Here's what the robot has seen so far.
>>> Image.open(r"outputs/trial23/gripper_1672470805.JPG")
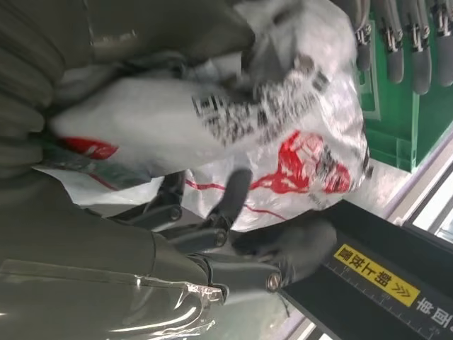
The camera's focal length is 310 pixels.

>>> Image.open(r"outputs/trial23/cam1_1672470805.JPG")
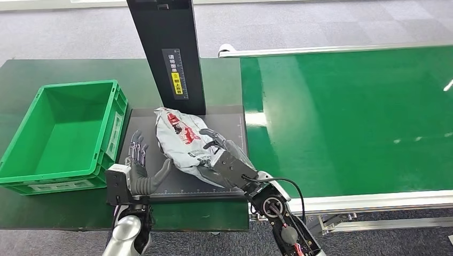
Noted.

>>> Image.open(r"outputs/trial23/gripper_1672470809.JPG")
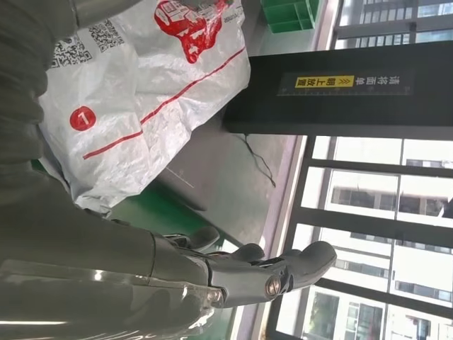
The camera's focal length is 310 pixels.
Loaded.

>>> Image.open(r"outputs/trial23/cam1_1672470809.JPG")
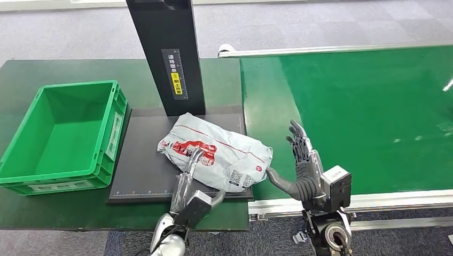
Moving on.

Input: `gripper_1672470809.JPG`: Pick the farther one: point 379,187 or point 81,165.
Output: Point 379,187 is further.
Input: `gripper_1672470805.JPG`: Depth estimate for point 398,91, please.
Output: About 44.1 centimeters from the camera.
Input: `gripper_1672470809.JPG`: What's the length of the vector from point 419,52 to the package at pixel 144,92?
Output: ~39.9 centimeters
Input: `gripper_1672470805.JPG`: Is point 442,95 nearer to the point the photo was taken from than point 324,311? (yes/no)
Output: no
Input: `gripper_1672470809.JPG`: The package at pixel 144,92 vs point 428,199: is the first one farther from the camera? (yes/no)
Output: no
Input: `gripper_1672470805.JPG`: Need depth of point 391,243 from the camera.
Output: 33.6 centimeters.
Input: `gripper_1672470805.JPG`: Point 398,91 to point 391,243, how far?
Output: Looks like 24.0 centimeters.
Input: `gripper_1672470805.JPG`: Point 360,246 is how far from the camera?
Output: About 34.7 centimeters.
